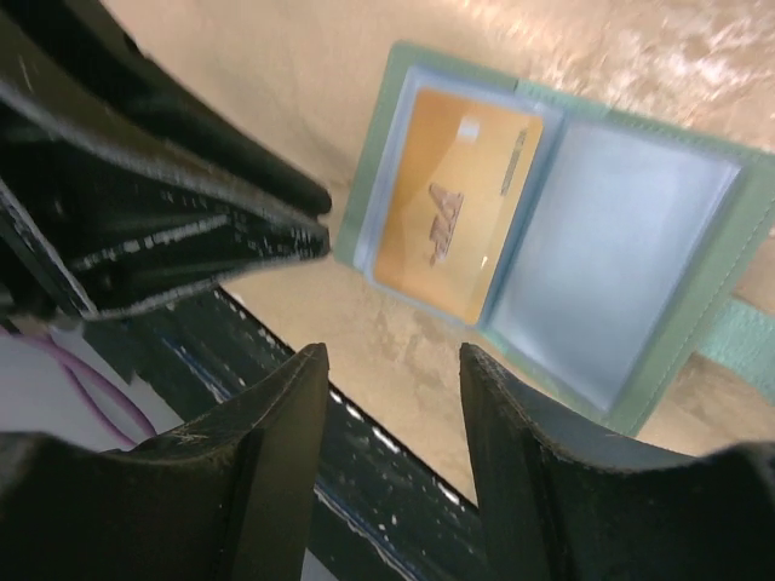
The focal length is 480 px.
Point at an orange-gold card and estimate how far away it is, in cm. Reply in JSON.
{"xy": [469, 150], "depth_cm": 18.7}
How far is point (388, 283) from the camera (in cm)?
21.9
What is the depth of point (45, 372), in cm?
43.2
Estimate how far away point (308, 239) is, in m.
0.162
